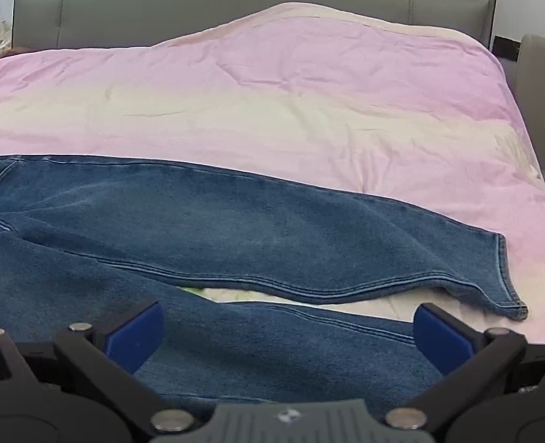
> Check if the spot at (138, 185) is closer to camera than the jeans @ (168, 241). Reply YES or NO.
NO
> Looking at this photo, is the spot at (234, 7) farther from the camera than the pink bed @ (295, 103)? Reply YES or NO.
YES
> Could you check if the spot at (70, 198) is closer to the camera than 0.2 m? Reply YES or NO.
NO
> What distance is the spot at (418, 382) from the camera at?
Approximately 305 mm
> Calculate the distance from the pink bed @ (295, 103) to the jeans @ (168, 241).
Approximately 458 mm
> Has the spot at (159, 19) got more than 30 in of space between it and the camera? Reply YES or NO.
YES
